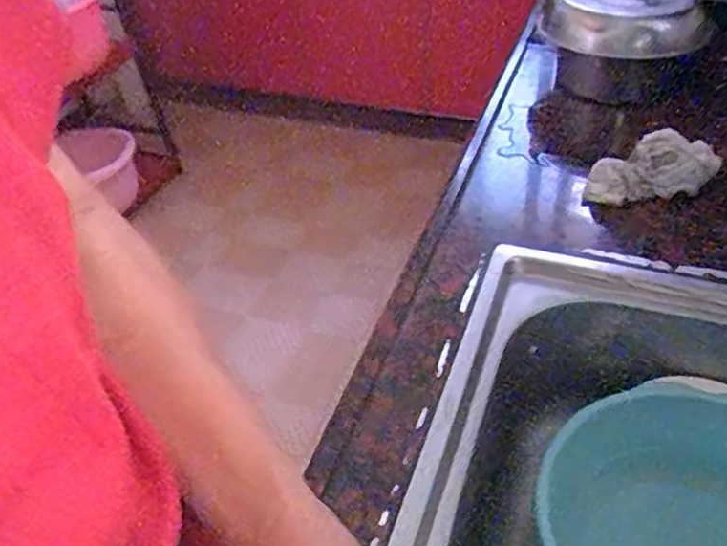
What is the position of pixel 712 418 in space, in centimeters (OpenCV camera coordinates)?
(31.2, 13.0, 57.2)

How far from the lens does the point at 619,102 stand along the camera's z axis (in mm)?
807

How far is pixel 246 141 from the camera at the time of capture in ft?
6.889

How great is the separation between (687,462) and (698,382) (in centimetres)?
7.8

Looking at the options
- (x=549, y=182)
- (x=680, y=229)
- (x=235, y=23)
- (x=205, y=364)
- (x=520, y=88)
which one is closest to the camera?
(x=205, y=364)

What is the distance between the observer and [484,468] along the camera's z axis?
59.6 centimetres

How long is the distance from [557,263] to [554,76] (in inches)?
14.43

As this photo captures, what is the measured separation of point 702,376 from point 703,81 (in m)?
0.324

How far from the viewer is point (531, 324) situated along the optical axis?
0.615m

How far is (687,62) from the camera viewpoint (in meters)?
0.696

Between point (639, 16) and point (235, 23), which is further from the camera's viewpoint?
point (235, 23)

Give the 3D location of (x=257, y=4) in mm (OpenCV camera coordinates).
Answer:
(-302, -769, 1949)

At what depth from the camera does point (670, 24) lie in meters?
0.716

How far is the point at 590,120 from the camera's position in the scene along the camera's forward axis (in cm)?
87.5

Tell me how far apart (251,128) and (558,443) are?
1.667 meters

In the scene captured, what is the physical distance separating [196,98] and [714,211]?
163.5 centimetres

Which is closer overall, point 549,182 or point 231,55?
point 549,182

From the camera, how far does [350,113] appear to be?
1.940 m

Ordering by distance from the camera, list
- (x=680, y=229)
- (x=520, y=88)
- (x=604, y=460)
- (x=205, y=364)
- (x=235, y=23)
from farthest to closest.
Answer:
(x=235, y=23) > (x=520, y=88) > (x=680, y=229) > (x=604, y=460) > (x=205, y=364)

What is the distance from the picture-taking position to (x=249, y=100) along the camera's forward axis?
204.3 cm

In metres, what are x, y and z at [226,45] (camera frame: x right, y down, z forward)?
(-0.392, -0.655, 1.964)

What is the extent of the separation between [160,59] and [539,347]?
1.647 m
